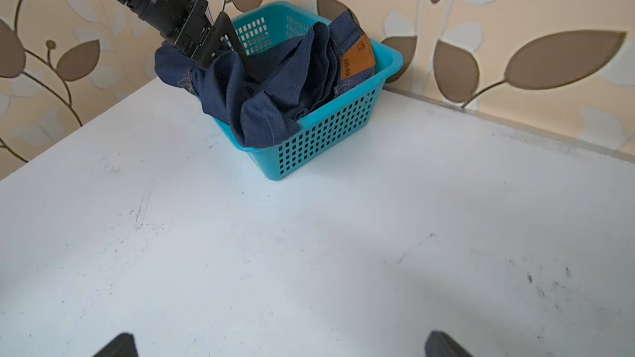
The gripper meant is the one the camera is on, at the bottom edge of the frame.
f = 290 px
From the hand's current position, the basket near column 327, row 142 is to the right.
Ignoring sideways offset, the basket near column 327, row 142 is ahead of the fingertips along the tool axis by 357 mm.
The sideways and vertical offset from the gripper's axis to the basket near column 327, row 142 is 77 mm to the right and 58 mm down.
